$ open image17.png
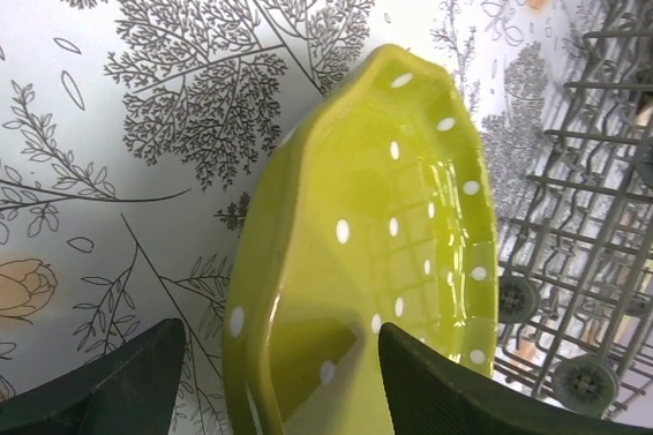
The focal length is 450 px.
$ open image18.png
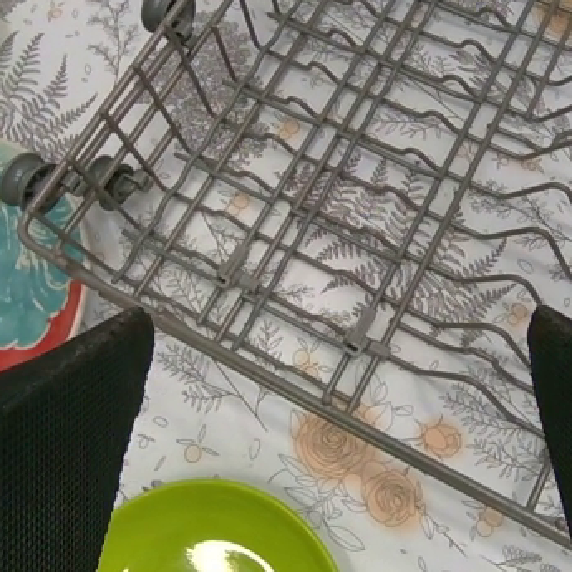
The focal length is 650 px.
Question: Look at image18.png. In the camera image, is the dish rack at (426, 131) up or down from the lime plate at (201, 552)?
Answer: up

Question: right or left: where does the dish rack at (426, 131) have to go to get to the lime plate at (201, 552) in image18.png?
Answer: left

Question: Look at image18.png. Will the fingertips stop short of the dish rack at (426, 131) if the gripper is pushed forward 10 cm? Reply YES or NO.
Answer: YES

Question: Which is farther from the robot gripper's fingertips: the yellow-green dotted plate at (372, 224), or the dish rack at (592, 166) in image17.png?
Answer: the dish rack

